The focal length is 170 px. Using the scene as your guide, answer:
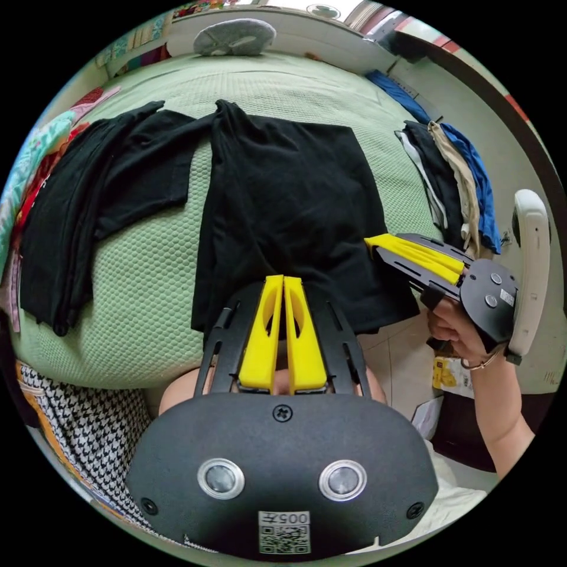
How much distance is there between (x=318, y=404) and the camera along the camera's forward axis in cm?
4.8

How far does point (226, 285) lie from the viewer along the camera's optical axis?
16.7cm

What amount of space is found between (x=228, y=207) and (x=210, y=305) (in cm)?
10.9

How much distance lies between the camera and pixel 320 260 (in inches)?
7.56

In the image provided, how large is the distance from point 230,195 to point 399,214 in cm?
28.8

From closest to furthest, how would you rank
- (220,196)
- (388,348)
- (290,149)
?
(220,196), (290,149), (388,348)

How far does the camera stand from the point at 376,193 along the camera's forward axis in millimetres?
227

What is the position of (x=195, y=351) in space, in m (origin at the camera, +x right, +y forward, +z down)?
(-0.105, 0.169, 0.077)

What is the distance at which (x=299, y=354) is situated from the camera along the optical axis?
73 millimetres

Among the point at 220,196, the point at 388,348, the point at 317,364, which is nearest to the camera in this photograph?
the point at 317,364

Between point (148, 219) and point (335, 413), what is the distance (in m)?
0.251

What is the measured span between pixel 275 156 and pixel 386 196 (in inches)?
8.34

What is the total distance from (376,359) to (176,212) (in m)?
1.077

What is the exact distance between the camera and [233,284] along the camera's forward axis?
0.558ft

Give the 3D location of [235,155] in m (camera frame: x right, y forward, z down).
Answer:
(-0.065, 0.173, -0.172)

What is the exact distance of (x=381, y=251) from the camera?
185 mm

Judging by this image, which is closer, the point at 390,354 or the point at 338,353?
the point at 338,353

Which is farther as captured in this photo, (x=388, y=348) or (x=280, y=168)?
(x=388, y=348)

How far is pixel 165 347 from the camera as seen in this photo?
0.519 ft

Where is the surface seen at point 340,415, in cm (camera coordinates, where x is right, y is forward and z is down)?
(1.9, 4.5, 4.4)

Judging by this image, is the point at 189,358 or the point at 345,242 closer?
the point at 189,358

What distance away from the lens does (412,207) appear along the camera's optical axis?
0.865 ft

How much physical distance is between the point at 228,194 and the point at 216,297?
0.116 meters
